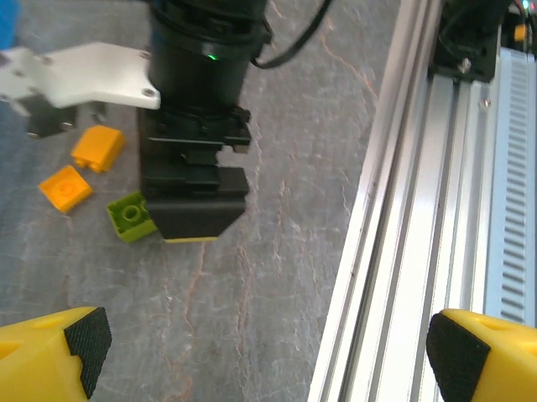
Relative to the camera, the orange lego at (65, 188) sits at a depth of 28.7 cm.
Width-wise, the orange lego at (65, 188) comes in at 3.2 cm.
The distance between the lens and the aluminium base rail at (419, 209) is 30.4 cm.
